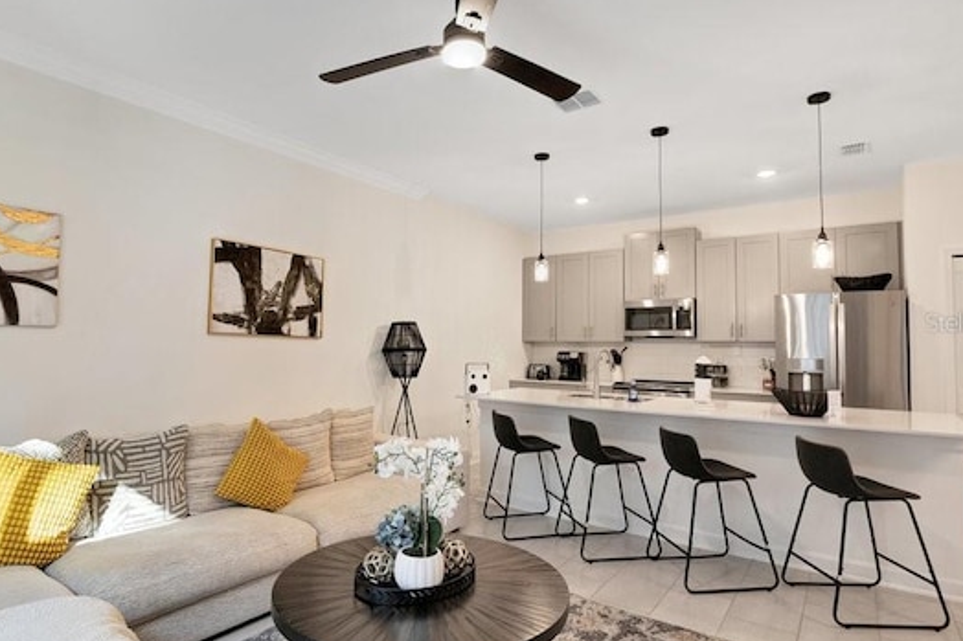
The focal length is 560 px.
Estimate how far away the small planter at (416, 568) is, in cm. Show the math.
Edge pixels: (393, 570), (445, 570)
Real size ~ 18.3 cm
Apparent size = 445 - 393 = 52 px
Depth = focal length * real size / apparent size = 560 * 18.3 / 52 = 197.1 cm
